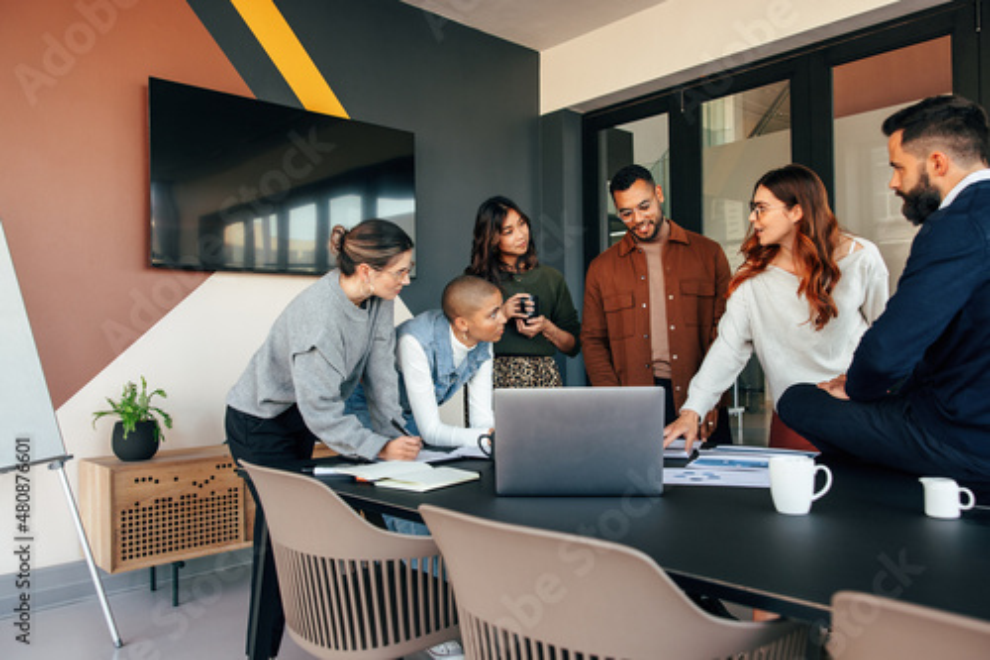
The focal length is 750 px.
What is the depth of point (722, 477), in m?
1.649
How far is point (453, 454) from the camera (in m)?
2.008
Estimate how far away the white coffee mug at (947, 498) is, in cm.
124.1
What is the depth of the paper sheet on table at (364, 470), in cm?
177.8
